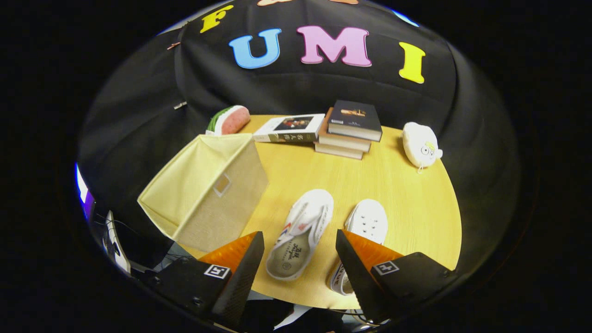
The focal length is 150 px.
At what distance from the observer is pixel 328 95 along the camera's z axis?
68.4 centimetres

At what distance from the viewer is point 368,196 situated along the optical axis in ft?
1.181

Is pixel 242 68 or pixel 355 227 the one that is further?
pixel 242 68

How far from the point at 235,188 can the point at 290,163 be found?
23.5 centimetres

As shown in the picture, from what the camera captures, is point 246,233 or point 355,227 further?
point 246,233

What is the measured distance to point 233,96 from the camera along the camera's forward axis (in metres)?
0.788

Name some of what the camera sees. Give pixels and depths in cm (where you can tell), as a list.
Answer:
- pale yellow fabric storage box [205, 187]
- white plush toy [419, 144]: 38.0 cm
- single book [288, 128]: 52.9 cm
- watermelon-slice cushion [230, 119]: 57.7 cm
- wooden table [407, 194]: 34.4 cm

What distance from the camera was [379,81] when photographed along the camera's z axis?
540 mm

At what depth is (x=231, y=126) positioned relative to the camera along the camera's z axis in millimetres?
591

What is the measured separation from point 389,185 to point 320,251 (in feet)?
0.908

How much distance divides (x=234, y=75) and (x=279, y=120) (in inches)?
20.22

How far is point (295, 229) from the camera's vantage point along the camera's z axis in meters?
0.264

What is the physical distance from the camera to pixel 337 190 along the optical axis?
1.263ft

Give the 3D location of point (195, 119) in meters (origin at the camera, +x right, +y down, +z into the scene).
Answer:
(-0.802, -0.466, 0.895)

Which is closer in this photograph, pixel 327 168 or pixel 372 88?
pixel 327 168

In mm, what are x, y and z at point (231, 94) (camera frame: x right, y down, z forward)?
(-444, -572, 777)

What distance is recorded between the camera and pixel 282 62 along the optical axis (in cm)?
58.1

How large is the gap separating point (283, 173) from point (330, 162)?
152 mm
